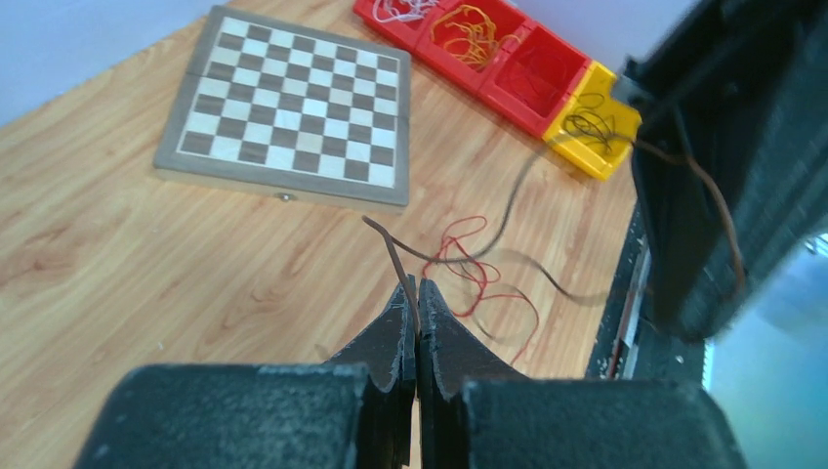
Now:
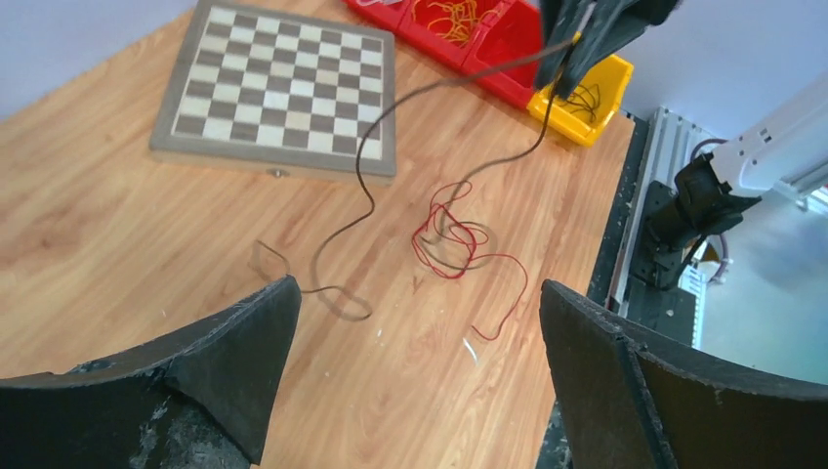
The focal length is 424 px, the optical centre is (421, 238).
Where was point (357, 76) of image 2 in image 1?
[372, 97]
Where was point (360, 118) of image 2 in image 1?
[374, 142]
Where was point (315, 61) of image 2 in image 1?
[329, 79]
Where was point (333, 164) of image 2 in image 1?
[344, 191]
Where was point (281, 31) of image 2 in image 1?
[295, 46]
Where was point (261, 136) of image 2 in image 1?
[270, 157]
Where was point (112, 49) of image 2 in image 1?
[119, 56]
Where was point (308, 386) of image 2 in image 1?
hidden
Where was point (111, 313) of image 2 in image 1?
[105, 344]
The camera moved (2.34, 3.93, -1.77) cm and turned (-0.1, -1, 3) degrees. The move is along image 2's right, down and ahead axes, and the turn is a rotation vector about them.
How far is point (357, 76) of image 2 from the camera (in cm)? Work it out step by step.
Same point in image 1: (372, 97)
Lens distortion: small
Without the rotation = (372, 97) rotated by (0.1, 1, -3) degrees = (372, 99)
Shift in y = 99 - 76 = 23 px
Pixels from centre = 99 - 238 = -139 px
Depth = (focal length * move down - pixels from centre * move ahead) / shift = (424 * 3.93 - (-139) * (-1.77)) / 23 = (1666.32 - 246.03) / 23 = 1420.29 / 23 = 61.8 cm
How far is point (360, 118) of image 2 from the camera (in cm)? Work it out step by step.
Same point in image 1: (374, 142)
Lens distortion: small
Without the rotation = (374, 142) rotated by (0.1, 1, -3) degrees = (376, 144)
Shift in y = 144 - 118 = 26 px
Pixels from centre = 144 - 238 = -94 px
Depth = (focal length * move down - pixels from centre * move ahead) / shift = (424 * 3.93 - (-94) * (-1.77)) / 26 = (1666.32 - 166.38) / 26 = 1499.94 / 26 = 57.7 cm
